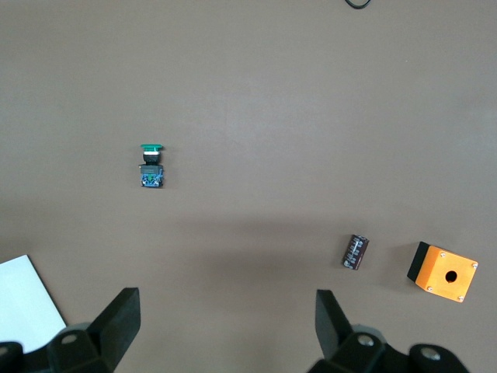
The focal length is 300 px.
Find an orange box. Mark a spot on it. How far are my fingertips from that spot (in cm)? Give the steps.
Where the fingertips would meet: at (230, 297), depth ≈ 16.4 cm
Orange box: at (444, 273), depth ≈ 52.0 cm
Ahead = object depth − fingertip depth = 52.0 − 16.4 = 35.6 cm
Right of the fingertips ≈ 35.0 cm
Down from the fingertips ≈ 9.1 cm
Total distance = √(ahead² + right² + down²) = √(35.6² + 35.0² + 9.1²) = 50.7 cm
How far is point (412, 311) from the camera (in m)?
0.593
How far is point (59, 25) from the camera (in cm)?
55.3
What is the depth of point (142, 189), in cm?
57.8
